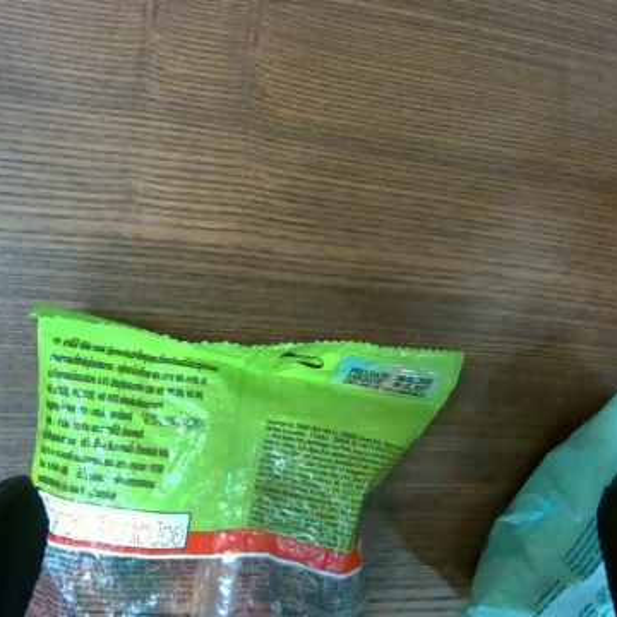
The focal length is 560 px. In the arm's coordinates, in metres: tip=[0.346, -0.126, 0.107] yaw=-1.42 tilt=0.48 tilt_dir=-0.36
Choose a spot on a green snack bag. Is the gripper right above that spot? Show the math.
Green snack bag: at (218, 446)
Spot straight below the gripper: (254, 401)
Gap right in the image ≈ -0.012 m
Gap up in the image ≈ -0.014 m
Image right, in the arm's axes = (cos(yaw), sin(yaw)) = (cos(-1.42), sin(-1.42)) = (0.150, -0.989)
Image up, in the arm's axes = (-sin(yaw), cos(yaw)) = (0.989, 0.150)
Move = gap right · image right + gap up · image up = -0.012 · (0.150, -0.989) + (-0.014) · (0.989, 0.150) = (-0.016, 0.010) m
Goal = tip + move = (0.346, -0.126) + (-0.016, 0.010) = (0.330, -0.116) m
Distance to move = √((-0.016)² + 0.010²) = 0.019 m
Lined up (within 0.02 m)? 0.019 < 0.02, so yes
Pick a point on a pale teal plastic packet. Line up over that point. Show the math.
Pale teal plastic packet: at (539, 573)
Spot straight below the gripper: (254, 401)
Gap right in the image ≈ 0.109 m
Gap up in the image ≈ -0.072 m
Image right, in the arm's axes = (cos(yaw), sin(yaw)) = (cos(-1.42), sin(-1.42)) = (0.150, -0.989)
Image up, in the arm's axes = (-sin(yaw), cos(yaw)) = (0.989, 0.150)
Move = gap right · image right + gap up · image up = 0.109 · (0.150, -0.989) + (-0.072) · (0.989, 0.150) = (-0.055, -0.119) m
Goal = tip + move = (0.346, -0.126) + (-0.055, -0.119) = (0.291, -0.245) m
Distance to move = √((-0.055)² + (-0.119)²) = 0.131 m
Lined up already (within 0.02 m)? 0.131 ≥ 0.02, so no
